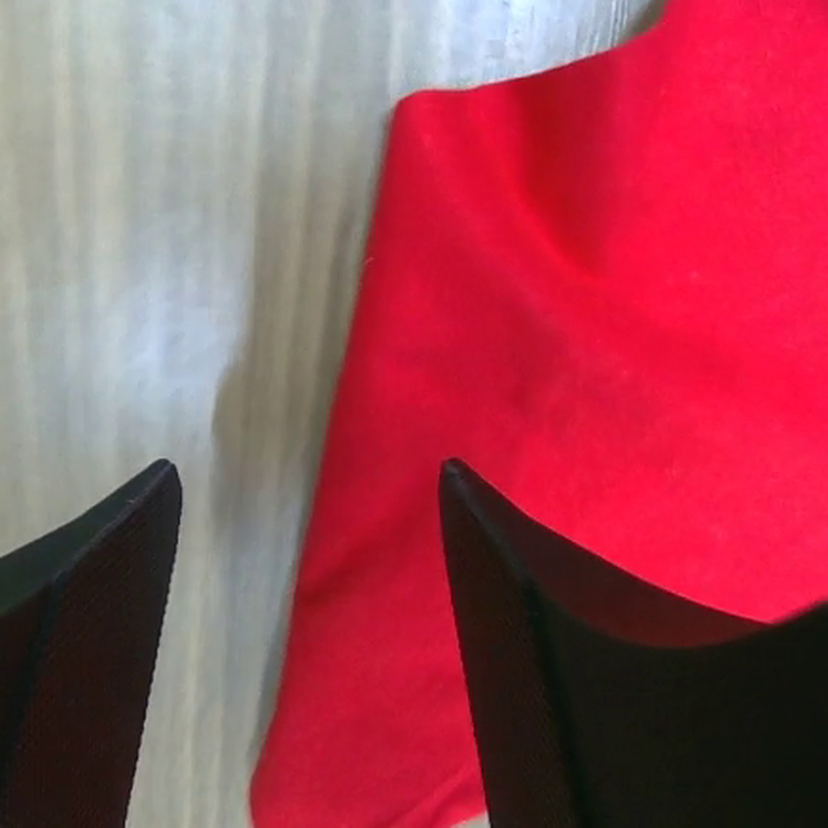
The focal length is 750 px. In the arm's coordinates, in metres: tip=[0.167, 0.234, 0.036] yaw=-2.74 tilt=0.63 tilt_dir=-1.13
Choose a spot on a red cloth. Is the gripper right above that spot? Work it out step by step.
Red cloth: at (633, 296)
Spot straight below the gripper: (310, 438)
Gap right in the image ≈ 0.069 m
Gap up in the image ≈ 0.033 m
Image right, in the arm's axes = (cos(yaw), sin(yaw)) = (cos(-2.74), sin(-2.74)) = (-0.920, -0.391)
Image up, in the arm's axes = (-sin(yaw), cos(yaw)) = (0.391, -0.920)
Move = gap right × image right + gap up × image up = 0.069 × (-0.920, -0.391) + 0.033 × (0.391, -0.920) = (-0.051, -0.057) m
Goal = tip + move = (0.167, 0.234) + (-0.051, -0.057) = (0.116, 0.177) m
Distance to move = √((-0.051)² + (-0.057)²) = 0.076 m
Lined up (within 0.02 m)? 0.076 ≥ 0.02, so no
